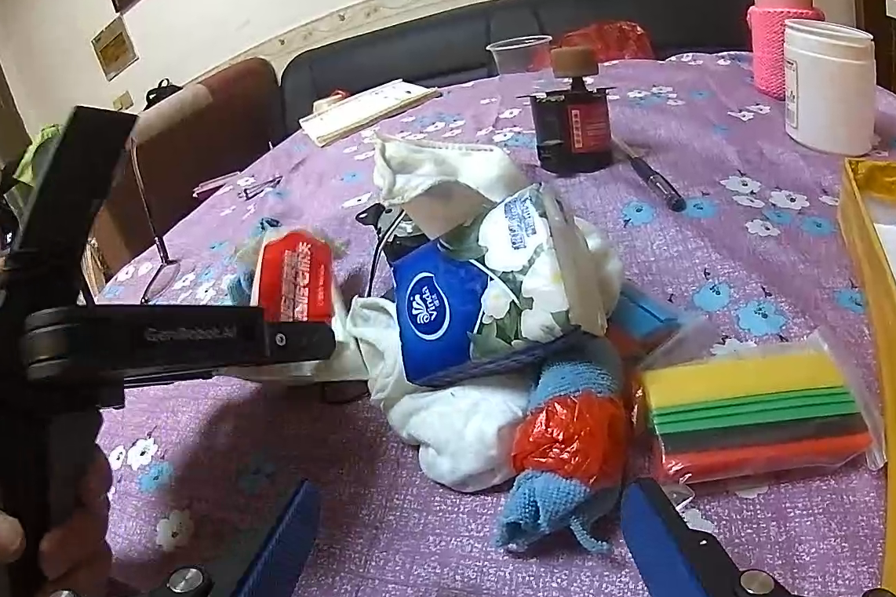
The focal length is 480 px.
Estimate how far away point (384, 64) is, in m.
1.382
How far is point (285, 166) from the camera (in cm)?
56.4
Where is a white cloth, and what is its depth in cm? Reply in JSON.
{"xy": [460, 430], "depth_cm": 16.4}
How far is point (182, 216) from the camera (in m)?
1.335
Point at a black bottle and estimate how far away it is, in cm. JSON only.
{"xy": [573, 124], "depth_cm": 30.3}
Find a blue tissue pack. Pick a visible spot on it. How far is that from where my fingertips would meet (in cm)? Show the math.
Where the fingertips would meet: at (470, 484), depth: about 12.9 cm
Blue tissue pack: at (452, 312), depth: about 16.5 cm
Ahead = object depth - fingertip depth = 16.5 - 12.9 = 3.6 cm
Right of the fingertips: about -0.6 cm
Down from the fingertips: about -5.0 cm
Distance = sqrt(ahead^2 + right^2 + down^2) = sqrt(3.6^2 + (-0.6)^2 + (-5.0)^2) = 6.2 cm
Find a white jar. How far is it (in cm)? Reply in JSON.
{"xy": [828, 85], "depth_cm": 24.9}
